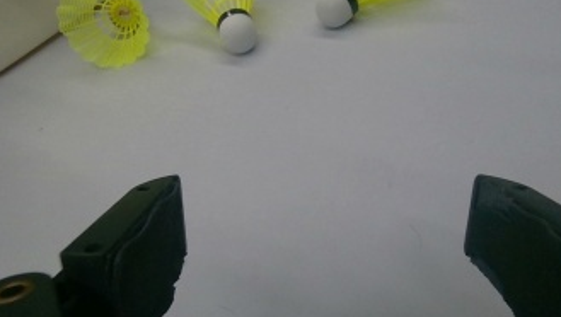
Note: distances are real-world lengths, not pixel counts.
* **distance point (306, 118) to point (362, 234):** 8.2 cm
* **farthest of point (362, 234) and point (381, 138):** point (381, 138)
* **closer to camera (point (109, 14) vs point (510, 266)):** point (510, 266)
* **distance camera to point (306, 118):** 21.2 cm
* **point (174, 40) depth estimate:** 31.2 cm
* **distance point (510, 266) to point (109, 14):** 31.7 cm
